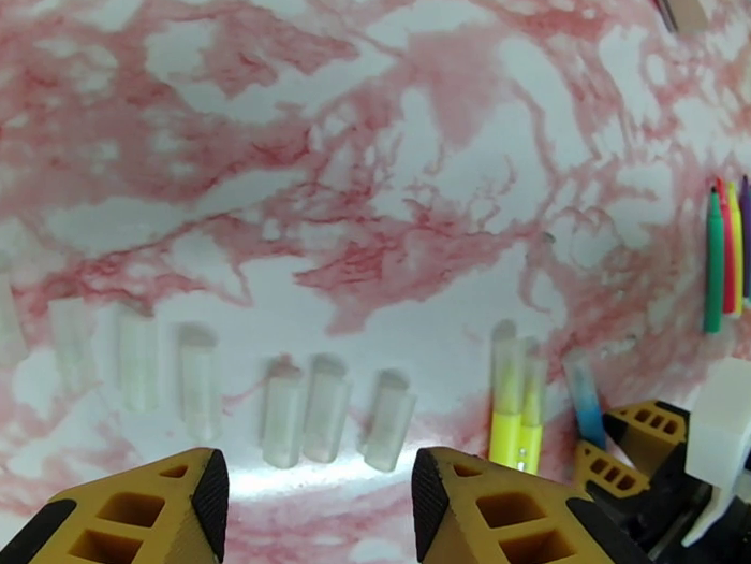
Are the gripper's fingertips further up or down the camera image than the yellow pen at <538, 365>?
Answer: down
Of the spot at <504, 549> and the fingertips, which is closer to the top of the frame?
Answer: the fingertips
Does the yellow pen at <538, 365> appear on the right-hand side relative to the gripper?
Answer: yes
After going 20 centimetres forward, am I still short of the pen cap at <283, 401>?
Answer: no
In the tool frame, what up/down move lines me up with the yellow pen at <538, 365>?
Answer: down 6.2 centimetres
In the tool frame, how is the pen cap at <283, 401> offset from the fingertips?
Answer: left 1.7 centimetres / down 5.4 centimetres / forward 7.2 centimetres
